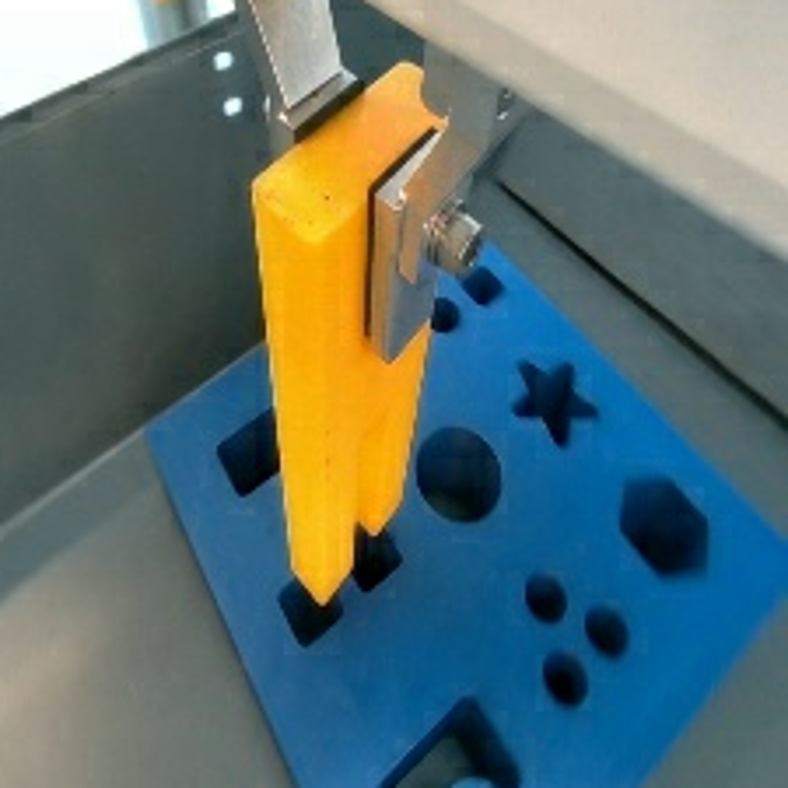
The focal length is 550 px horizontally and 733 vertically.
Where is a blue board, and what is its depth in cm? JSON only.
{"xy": [565, 586], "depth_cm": 24.3}
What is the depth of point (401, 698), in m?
0.222
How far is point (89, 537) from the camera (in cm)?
31.1
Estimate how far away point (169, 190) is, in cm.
30.9
